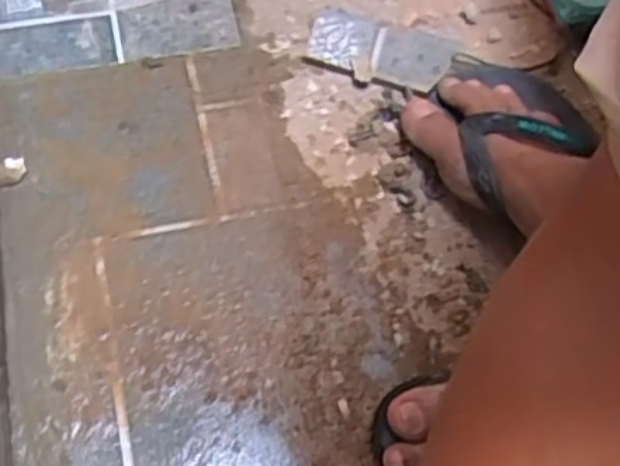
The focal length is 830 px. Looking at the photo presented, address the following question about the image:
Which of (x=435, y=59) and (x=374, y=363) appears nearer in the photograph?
(x=374, y=363)

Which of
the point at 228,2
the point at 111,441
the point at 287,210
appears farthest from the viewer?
the point at 228,2

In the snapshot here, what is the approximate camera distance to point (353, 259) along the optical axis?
2.086ft

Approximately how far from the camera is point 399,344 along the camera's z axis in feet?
2.002

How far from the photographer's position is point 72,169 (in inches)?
25.17

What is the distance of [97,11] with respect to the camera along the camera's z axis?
71.0 cm

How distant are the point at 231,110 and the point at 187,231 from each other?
4.53 inches

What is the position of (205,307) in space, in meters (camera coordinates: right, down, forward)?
(-0.076, 0.055, 0.606)

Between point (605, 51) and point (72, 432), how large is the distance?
42.5 centimetres

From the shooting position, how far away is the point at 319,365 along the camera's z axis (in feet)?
1.963

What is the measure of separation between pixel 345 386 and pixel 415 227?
14.0 cm

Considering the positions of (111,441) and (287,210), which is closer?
(111,441)

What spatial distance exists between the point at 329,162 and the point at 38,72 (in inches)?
9.92

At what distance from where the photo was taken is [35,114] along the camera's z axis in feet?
2.156

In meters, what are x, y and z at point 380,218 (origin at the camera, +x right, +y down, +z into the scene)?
(0.054, -0.011, 0.652)

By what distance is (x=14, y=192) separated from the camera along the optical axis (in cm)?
62.6

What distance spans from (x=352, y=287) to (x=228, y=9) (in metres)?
0.276

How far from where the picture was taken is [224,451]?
56.3 centimetres

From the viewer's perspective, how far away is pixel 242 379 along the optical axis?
0.585 meters

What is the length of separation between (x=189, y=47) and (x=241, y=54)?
4.5 centimetres

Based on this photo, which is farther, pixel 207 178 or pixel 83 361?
pixel 207 178

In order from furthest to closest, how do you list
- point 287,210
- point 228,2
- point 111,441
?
point 228,2
point 287,210
point 111,441

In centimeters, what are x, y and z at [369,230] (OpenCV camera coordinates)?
(4.5, -0.2, 64.8)
